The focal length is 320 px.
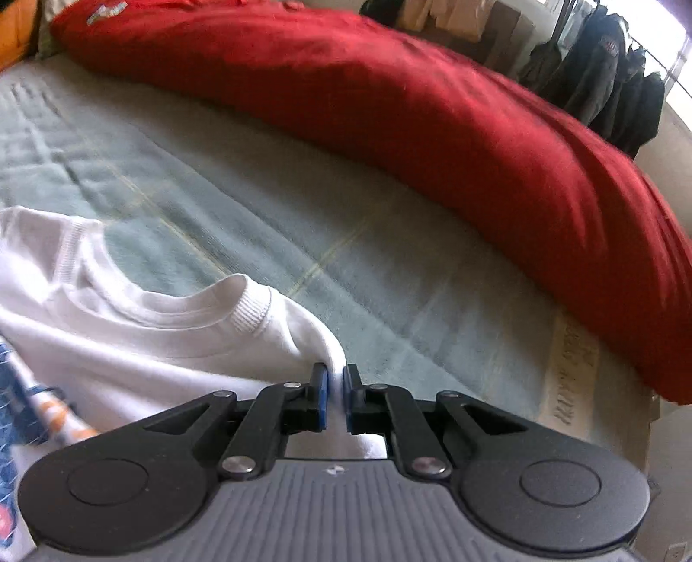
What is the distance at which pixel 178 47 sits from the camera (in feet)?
1.03

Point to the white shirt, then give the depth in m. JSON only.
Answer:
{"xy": [173, 337], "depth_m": 0.155}

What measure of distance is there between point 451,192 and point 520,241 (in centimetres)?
8.4

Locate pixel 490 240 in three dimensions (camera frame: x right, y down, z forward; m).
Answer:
(0.157, -0.059, 0.297)

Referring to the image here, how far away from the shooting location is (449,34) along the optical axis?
90.4 centimetres

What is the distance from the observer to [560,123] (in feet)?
1.07

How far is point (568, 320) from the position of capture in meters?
0.29

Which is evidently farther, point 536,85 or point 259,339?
point 536,85

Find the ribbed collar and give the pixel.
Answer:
[242,303]

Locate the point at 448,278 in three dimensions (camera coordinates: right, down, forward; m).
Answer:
(0.100, -0.017, 0.275)

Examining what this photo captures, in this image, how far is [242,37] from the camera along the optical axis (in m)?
0.31

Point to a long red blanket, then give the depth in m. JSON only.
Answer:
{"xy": [433, 108], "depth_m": 0.261}

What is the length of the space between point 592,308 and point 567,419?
12.5cm

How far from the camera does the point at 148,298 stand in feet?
0.55

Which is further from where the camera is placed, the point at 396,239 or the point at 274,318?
the point at 396,239

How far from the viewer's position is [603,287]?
0.823 ft

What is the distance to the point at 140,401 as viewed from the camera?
0.449 feet

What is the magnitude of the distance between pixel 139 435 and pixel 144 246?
7.94 inches

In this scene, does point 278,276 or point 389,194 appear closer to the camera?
point 278,276

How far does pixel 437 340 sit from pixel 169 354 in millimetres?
187
